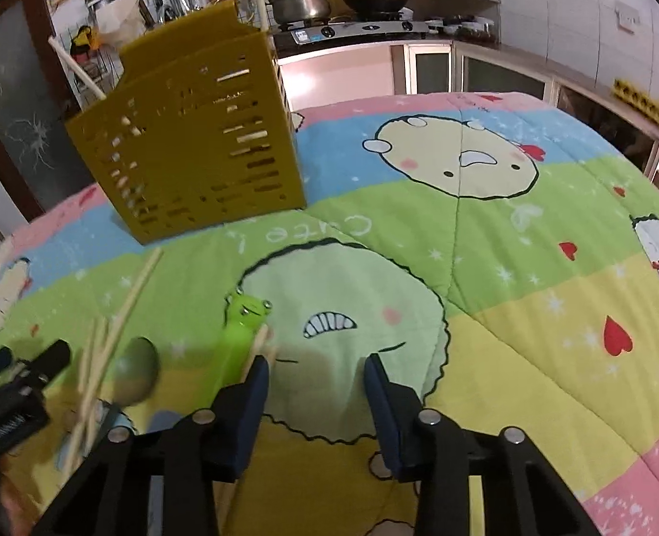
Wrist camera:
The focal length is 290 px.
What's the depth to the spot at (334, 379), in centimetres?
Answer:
12.6 centimetres
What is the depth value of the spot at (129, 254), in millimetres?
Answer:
211 millimetres
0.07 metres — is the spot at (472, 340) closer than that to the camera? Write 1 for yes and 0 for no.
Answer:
0
